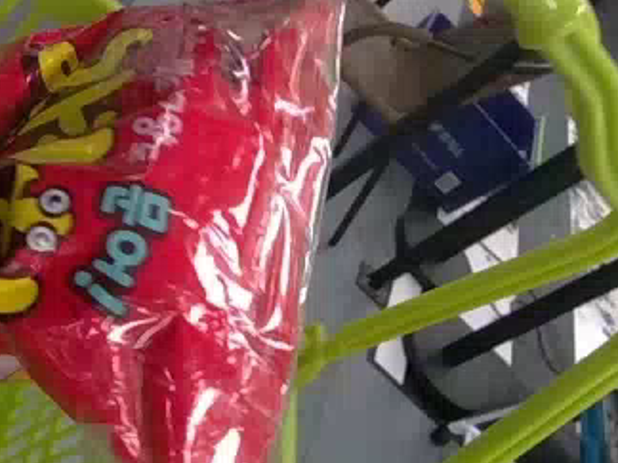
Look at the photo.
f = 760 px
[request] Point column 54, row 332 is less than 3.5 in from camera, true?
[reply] no
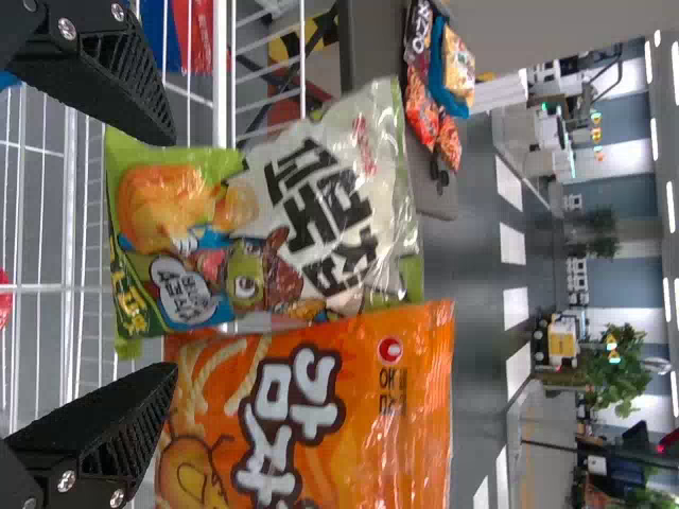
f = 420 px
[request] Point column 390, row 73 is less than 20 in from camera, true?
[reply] no
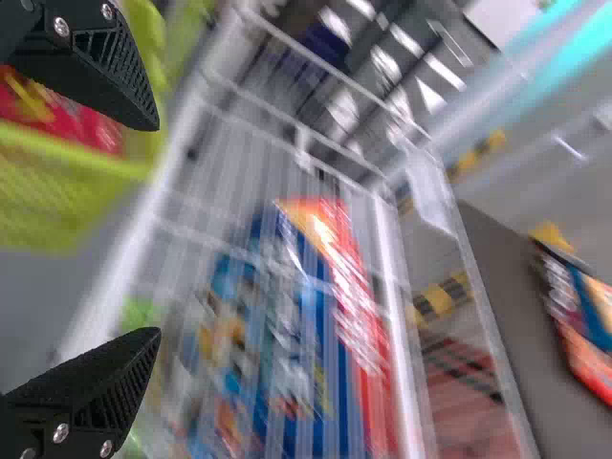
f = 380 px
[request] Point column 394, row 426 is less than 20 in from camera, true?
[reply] yes
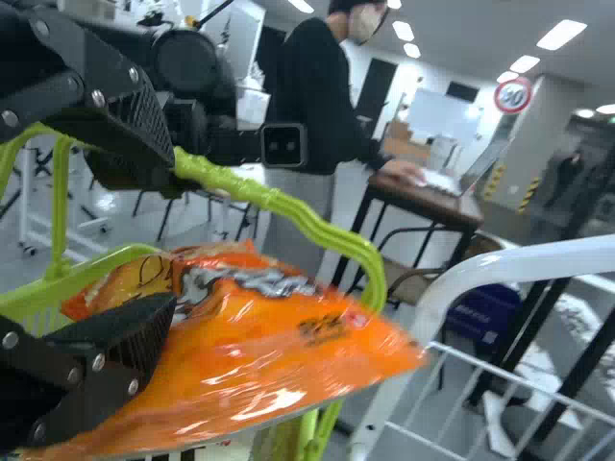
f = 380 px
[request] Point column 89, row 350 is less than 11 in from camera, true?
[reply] yes
